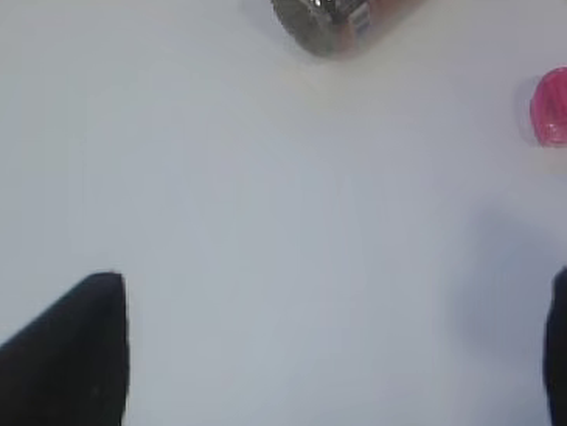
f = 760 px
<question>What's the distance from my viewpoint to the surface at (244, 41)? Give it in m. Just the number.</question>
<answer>0.45</answer>
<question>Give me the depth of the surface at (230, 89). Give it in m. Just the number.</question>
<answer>0.44</answer>
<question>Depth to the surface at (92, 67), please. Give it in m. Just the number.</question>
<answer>0.45</answer>
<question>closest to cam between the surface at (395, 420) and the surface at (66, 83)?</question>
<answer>surface at (395, 420)</answer>
